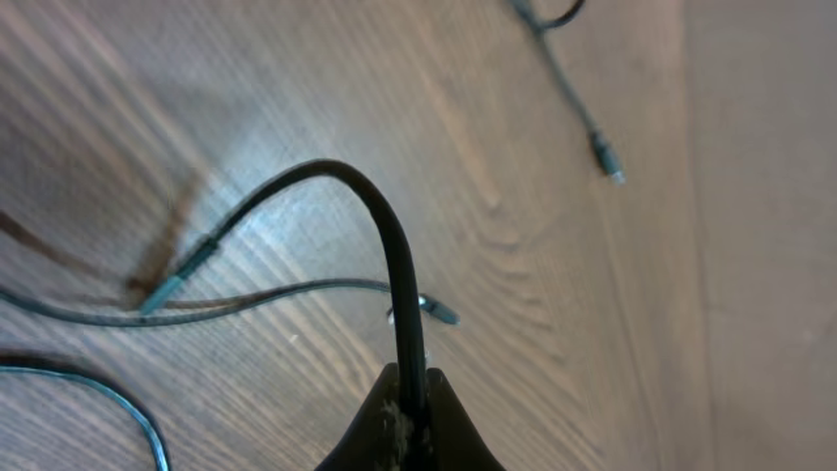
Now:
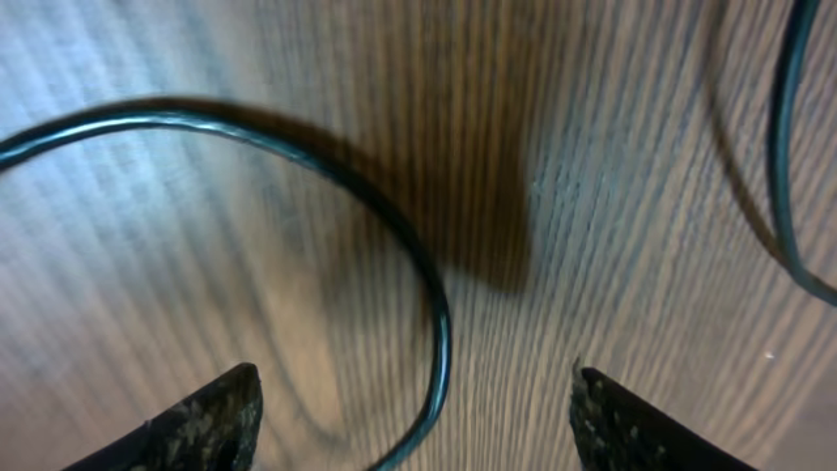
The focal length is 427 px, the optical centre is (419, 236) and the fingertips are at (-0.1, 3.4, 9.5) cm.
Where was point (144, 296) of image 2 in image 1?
out of view
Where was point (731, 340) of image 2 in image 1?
[258, 349]
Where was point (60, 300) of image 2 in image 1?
out of view
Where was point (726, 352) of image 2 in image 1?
[265, 355]
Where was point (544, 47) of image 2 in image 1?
out of view
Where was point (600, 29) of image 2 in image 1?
out of view
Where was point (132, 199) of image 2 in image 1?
out of view
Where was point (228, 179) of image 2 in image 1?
out of view
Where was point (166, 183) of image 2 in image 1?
out of view
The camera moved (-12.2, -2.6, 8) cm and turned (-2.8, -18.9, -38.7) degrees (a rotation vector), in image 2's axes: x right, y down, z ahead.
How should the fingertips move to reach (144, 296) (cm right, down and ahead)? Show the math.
Match in image 1: out of view, so can't triangulate
Depth by eye ≈ 10.9 cm
Right of the camera = (x − centre x) × depth / focal length = (144 − 419) × 10.9 / 427 = -7.0 cm
Down from the camera = (y − centre y) × depth / focal length = (296 − 236) × 10.9 / 427 = 1.5 cm
From the fingertips = (right, down, depth) − fingertips = (-7.0, 1.5, 10.9) − (-0.1, 3.4, 9.5) = (-6.9, -1.9, 1.4) cm
Between the fingers? no
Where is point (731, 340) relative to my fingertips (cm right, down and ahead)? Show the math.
Match in image 1: (258, 349)
Lens distortion: small
Without the rotation = (258, 349) rotated by (2.8, 18.9, 38.7) degrees = (372, 249)
Disparity in x = 372 − 731 = -359 px
Pixels from centre = 372 − 419 = -47 px
Depth = (focal length × move right − pixels from centre × move ahead) / disparity = (427 × (-12.2) − (-47) × 8) / (-359) = (-5209.4 − (-376)) / (-359) = -4833.4 / (-359) = 13.5 cm
Right of the camera = (x − centre x) × depth / focal length = (731 − 419) × 13.5 / 427 = 9.9 cm
Down from the camera = (y − centre y) × depth / focal length = (340 − 236) × 13.5 / 427 = 3.3 cm
From the fingertips = (right, down, depth) − fingertips = (9.9, 3.3, 13.5) − (-0.1, 3.4, 9.5) = (10.0, -0.1, 4.0) cm
Between the fingers? no
